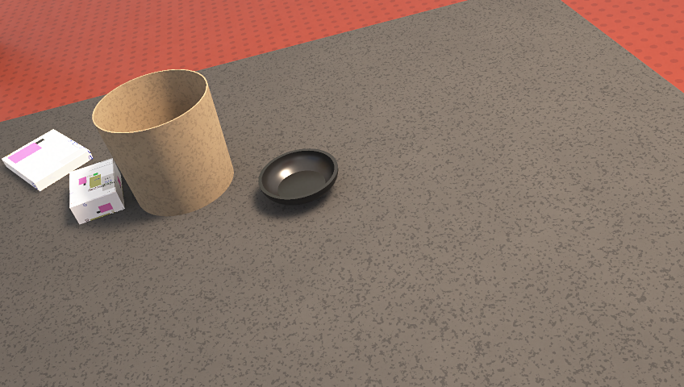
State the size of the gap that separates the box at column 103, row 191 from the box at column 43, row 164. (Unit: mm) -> 42
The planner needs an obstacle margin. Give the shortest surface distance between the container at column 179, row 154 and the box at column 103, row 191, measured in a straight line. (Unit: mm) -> 14
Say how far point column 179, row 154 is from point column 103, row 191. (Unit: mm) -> 118
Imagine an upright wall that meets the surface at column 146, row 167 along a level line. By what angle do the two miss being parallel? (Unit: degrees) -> 2
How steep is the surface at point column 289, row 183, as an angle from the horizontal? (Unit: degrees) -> 0
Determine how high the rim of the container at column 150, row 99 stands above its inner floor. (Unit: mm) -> 104
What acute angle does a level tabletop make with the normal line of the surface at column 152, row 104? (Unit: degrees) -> 2
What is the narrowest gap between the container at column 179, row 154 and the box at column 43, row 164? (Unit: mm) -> 100
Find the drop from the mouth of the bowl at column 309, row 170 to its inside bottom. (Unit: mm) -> 17
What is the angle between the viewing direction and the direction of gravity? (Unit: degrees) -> 51
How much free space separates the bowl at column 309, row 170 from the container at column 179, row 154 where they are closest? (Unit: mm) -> 44
